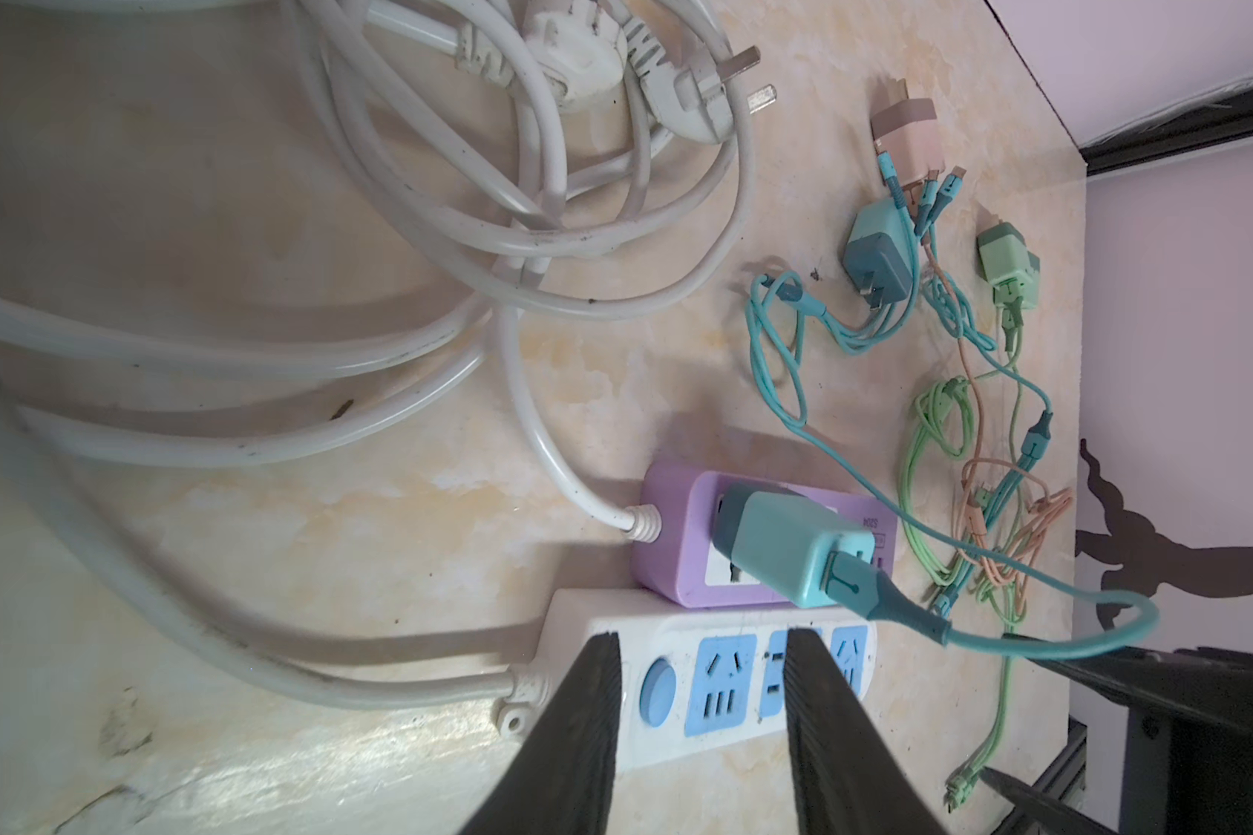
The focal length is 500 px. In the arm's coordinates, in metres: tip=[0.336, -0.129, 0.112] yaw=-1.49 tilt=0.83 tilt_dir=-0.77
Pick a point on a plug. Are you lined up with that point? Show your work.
Plug: pixel (575, 37)
Where the gripper would land if lowered vertically: (504, 547)
Gap right in the image ~ 0.008 m
Gap up in the image ~ 0.155 m
Image right, in the arm's axes = (cos(yaw), sin(yaw)) = (cos(-1.49), sin(-1.49)) = (0.081, -0.997)
Image up, in the arm's axes = (-sin(yaw), cos(yaw)) = (0.997, 0.081)
Move = gap right * image right + gap up * image up = 0.008 * (0.081, -0.997) + 0.155 * (0.997, 0.081) = (0.155, 0.005) m
New position = tip + move = (0.336, -0.129) + (0.155, 0.005) = (0.491, -0.124) m
Distance to move = sqrt(0.155**2 + 0.005**2) = 0.155 m
Lined up (within 0.02 m)? 0.155 >= 0.02, so no
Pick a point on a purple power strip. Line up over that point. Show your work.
Purple power strip: pixel (679, 565)
Where the gripper would land if lowered vertically: (504, 547)
Gap right in the image ~ 0.054 m
Gap up in the image ~ -0.010 m
Image right, in the arm's axes = (cos(yaw), sin(yaw)) = (cos(-1.49), sin(-1.49)) = (0.081, -0.997)
Image up, in the arm's axes = (-sin(yaw), cos(yaw)) = (0.997, 0.081)
Move = gap right * image right + gap up * image up = 0.054 * (0.081, -0.997) + (-0.010) * (0.997, 0.081) = (-0.006, -0.055) m
New position = tip + move = (0.336, -0.129) + (-0.006, -0.055) = (0.330, -0.184) m
Distance to move = sqrt((-0.006)**2 + (-0.055)**2) = 0.055 m
Lined up to begin with (within 0.02 m)? 0.055 >= 0.02, so no
